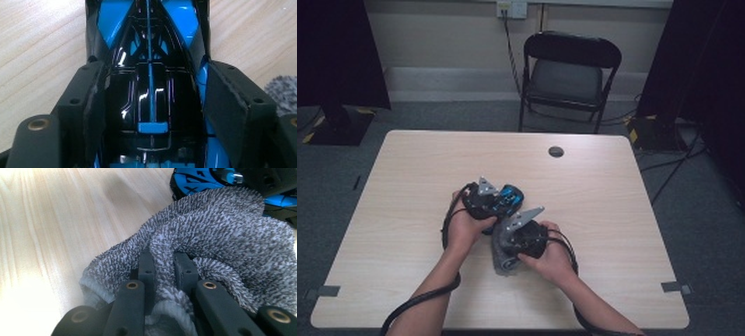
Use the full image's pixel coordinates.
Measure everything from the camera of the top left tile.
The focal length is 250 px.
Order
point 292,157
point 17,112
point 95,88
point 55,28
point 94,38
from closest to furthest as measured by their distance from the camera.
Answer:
point 292,157
point 95,88
point 94,38
point 17,112
point 55,28

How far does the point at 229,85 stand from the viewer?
8.0 centimetres

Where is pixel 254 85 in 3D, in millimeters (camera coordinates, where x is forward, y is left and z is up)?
(80, -33, 0)

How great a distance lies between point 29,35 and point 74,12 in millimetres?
34

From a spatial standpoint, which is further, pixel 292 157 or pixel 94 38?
pixel 94 38

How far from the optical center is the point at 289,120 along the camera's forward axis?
70 millimetres

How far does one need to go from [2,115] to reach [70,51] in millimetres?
53

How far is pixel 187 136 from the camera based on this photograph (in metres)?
0.090

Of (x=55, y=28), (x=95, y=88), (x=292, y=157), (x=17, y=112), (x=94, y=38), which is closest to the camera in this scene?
(x=292, y=157)

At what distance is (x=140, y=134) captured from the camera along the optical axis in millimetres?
88

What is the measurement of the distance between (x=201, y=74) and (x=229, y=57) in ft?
0.200

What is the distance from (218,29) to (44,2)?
124mm

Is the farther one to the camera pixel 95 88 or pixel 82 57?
pixel 82 57

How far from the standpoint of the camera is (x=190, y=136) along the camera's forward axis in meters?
0.090

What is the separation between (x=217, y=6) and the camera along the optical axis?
17.4 cm

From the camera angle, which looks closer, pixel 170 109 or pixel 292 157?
pixel 292 157

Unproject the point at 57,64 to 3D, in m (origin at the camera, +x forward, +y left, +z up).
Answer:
(0.147, 0.056, 0.012)

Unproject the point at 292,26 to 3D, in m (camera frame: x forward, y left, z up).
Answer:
(0.167, -0.096, 0.038)

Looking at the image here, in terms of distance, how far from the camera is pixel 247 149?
0.073 meters

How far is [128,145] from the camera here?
0.088 metres

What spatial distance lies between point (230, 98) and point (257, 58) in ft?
0.289

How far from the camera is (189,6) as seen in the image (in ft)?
0.395

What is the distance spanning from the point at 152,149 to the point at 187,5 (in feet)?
0.237
